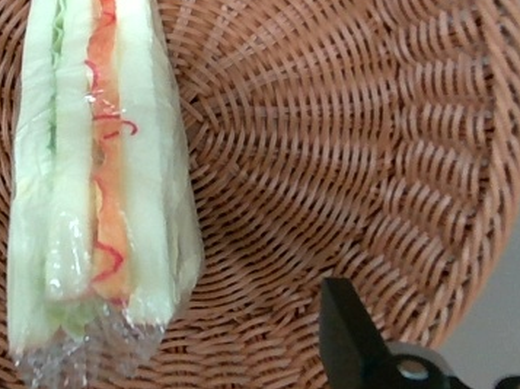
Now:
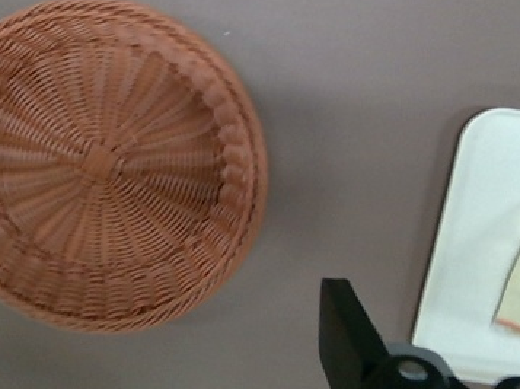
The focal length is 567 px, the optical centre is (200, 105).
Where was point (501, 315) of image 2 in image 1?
out of view
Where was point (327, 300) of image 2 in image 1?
on the gripper
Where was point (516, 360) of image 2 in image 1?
out of view
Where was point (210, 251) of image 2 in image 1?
hidden
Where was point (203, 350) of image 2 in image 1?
out of view
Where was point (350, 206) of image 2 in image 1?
out of view
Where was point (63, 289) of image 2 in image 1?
hidden
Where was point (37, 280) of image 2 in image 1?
out of view
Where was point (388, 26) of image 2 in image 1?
out of view
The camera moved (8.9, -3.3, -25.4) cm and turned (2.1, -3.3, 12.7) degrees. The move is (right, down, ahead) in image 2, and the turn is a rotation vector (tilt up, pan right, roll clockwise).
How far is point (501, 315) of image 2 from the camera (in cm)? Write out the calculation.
Same point in image 1: out of view, so can't triangulate
Depth by eye ~ 52.8 cm
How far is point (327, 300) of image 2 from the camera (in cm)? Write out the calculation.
Same point in image 1: it moves with the camera, so can't triangulate
Depth by eye ~ 13.8 cm
